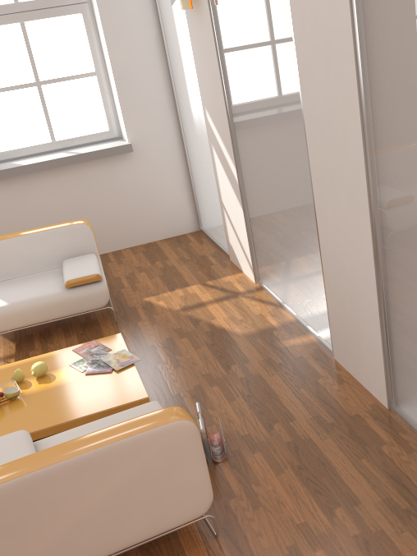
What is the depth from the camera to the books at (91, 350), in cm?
478.5
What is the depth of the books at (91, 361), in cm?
463.2
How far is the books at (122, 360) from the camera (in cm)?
457.2
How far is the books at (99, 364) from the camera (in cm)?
456.2
